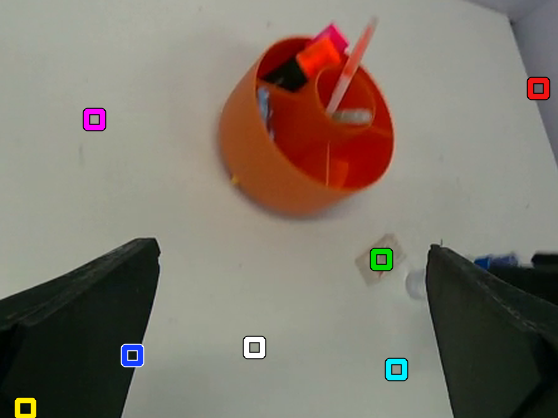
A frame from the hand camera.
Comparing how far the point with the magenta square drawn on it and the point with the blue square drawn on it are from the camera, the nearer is the point with the blue square drawn on it.
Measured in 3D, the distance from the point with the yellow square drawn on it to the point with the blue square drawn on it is 4.9 cm.
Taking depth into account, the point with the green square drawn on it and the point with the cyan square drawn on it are 11.2 cm apart.
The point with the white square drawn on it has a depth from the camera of 42.8 cm.
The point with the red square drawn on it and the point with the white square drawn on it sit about 72.9 cm from each other.
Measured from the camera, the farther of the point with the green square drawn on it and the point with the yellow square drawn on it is the point with the green square drawn on it.
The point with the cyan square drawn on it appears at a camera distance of 49.6 cm.
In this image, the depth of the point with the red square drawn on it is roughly 85.3 cm.
